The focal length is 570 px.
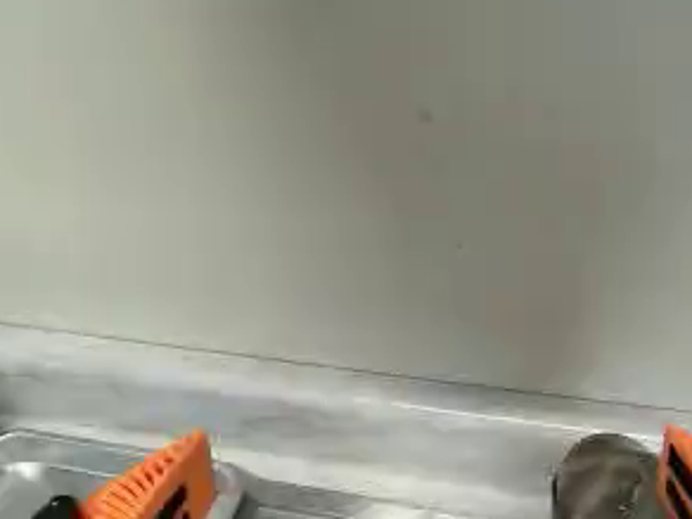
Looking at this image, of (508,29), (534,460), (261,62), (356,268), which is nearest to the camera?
(508,29)

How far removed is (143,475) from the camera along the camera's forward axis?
0.154m

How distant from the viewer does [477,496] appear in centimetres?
42.2

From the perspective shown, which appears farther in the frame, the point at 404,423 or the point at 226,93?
the point at 404,423

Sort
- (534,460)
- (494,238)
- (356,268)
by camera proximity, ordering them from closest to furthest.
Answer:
(494,238) < (356,268) < (534,460)

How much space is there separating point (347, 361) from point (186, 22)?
0.239 metres

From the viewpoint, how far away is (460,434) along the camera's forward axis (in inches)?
15.44

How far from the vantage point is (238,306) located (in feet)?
1.341

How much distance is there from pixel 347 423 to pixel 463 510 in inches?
4.56

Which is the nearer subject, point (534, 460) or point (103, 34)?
point (103, 34)

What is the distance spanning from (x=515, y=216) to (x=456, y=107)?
0.218ft

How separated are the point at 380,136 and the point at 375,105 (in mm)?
16

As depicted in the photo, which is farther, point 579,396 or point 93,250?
point 93,250

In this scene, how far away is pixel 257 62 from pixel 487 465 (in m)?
0.310

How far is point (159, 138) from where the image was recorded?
0.328 metres

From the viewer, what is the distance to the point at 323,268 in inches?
14.13

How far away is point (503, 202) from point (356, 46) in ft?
0.336

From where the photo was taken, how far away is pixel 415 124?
0.275 meters

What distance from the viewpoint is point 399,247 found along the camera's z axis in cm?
33.0

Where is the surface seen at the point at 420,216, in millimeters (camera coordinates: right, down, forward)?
(42, -23, 311)

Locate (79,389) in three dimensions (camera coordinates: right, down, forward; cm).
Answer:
(-21.5, 10.9, 49.3)

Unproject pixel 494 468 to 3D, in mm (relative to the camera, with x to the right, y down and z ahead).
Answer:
(111, 157, 404)

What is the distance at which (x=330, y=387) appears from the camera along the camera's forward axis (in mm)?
418
